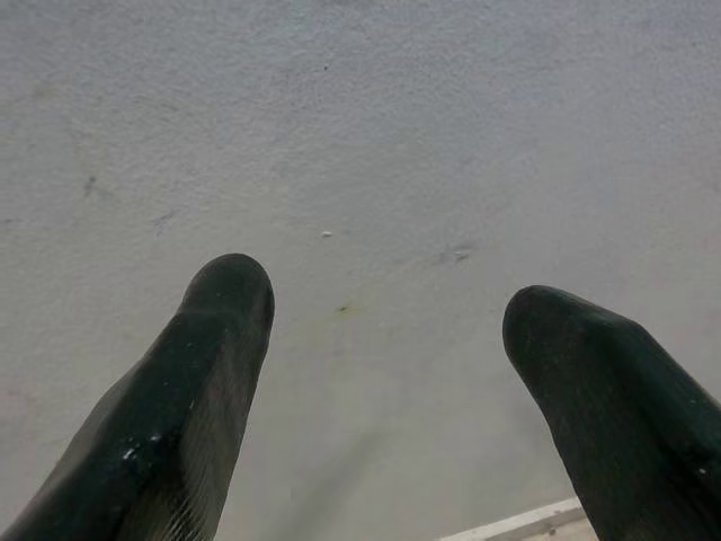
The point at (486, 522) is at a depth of 65.7 cm.
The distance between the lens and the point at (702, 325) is 41.9 cm.
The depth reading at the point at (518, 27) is 19.7 cm.
